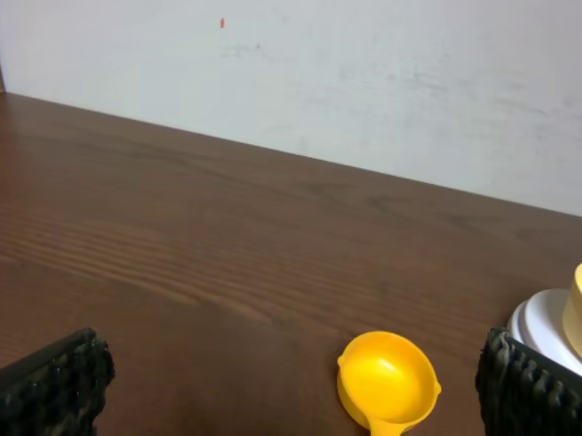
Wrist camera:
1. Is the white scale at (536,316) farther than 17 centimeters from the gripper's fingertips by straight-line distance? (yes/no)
Yes.
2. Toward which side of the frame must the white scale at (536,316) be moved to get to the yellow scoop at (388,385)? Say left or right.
Left.
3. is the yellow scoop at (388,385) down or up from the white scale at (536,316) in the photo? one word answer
Down.
